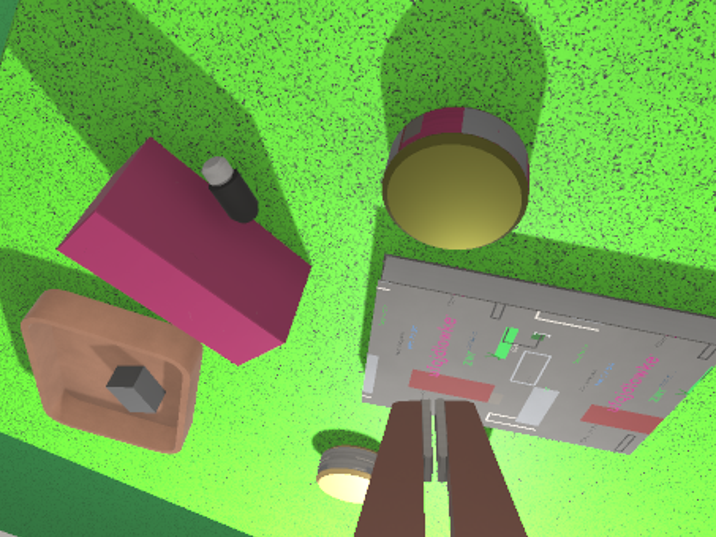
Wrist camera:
**Question:** Estimate the extra distance from the camera to the tray @ x=92, y=362 compared with the book @ x=535, y=352. (Unit: centimeters) Leave out the unit.
**Answer:** 18.9

**Question:** How far does the surface at x=465, y=218 lie from the point of view of this shot in centimeters? Leave out the unit.
**Answer:** 34.4

**Question:** Less than 85cm between the lens and the plug @ x=229, y=190? Reply YES or NO.
**Answer:** YES.

**Question:** I need the actual distance from the plug @ x=229, y=190 to the tray @ x=92, y=362, not the on-screen one. (Unit: centimeters) Leave out the unit.
**Answer:** 34.1

**Question:** Give the depth of the can @ x=457, y=179 relative to the camera. (Unit: centimeters) Leave out the unit.
**Answer:** 32.4

**Question:** What's the distance from my viewpoint to the surface at x=602, y=15 in centimeters? Leave out the unit.
**Answer:** 28.1

